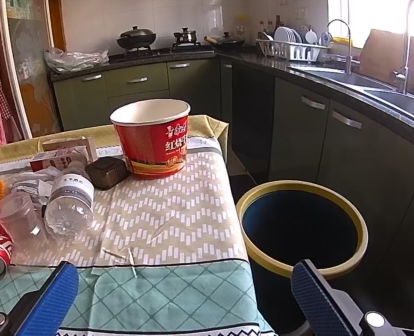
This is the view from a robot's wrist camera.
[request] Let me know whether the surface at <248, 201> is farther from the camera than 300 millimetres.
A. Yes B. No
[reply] A. Yes
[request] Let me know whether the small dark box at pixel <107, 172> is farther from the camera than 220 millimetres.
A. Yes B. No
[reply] A. Yes
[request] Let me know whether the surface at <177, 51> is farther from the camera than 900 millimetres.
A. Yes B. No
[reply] A. Yes
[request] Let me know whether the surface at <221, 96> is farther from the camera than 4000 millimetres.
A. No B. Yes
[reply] A. No
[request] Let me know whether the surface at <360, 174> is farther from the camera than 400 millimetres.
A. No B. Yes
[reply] B. Yes
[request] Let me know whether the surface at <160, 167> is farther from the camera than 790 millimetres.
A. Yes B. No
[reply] B. No
